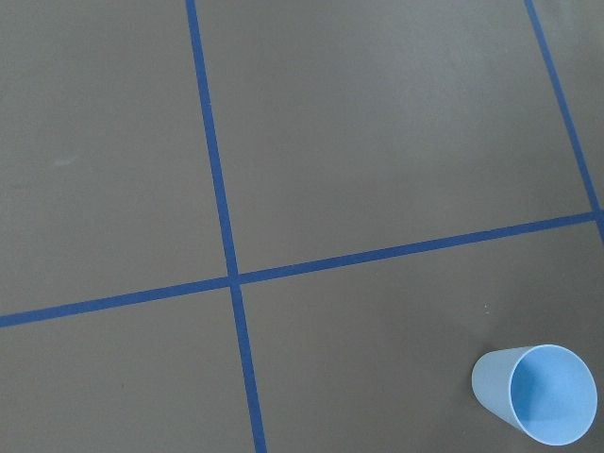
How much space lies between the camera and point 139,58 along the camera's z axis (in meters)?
0.463

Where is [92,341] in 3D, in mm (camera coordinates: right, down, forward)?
(-193, 104, 404)

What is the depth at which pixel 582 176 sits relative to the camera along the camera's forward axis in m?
0.492

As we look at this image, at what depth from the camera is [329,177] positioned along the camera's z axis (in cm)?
46.0

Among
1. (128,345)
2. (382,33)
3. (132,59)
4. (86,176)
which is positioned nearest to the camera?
(128,345)

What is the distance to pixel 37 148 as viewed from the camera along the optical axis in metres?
0.433

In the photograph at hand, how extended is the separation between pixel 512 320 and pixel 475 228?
101mm

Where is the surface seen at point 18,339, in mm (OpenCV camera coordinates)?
(-258, 101, 397)

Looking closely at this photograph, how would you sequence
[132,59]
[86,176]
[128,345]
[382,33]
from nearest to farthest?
1. [128,345]
2. [86,176]
3. [132,59]
4. [382,33]

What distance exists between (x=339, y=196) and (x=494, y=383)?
227 mm

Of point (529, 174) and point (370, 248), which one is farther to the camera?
point (529, 174)

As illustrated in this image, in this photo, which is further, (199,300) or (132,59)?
(132,59)

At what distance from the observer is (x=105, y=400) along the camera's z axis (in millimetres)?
395

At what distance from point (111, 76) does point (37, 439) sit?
1.158 feet

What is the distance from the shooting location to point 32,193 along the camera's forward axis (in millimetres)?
424

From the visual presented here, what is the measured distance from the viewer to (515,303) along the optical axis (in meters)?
0.455

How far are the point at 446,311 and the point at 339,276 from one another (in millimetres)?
116

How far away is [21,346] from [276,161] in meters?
0.295

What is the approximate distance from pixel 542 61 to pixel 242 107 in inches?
14.07

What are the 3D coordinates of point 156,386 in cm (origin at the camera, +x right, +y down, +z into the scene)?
(-13.4, 14.5, 40.2)

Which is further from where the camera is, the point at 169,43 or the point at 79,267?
the point at 169,43

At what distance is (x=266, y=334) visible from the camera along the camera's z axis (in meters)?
0.422

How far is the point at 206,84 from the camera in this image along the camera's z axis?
1.528ft
